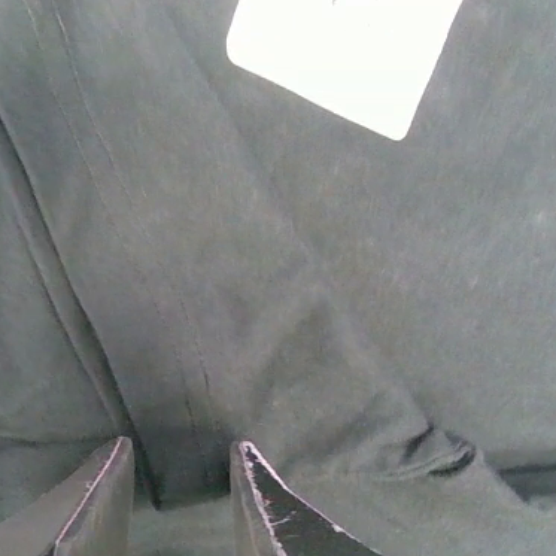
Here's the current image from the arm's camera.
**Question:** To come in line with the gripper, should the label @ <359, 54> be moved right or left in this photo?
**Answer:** left

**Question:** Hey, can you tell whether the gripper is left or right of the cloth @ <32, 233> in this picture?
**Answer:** right

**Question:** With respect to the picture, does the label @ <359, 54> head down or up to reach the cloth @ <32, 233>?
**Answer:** down

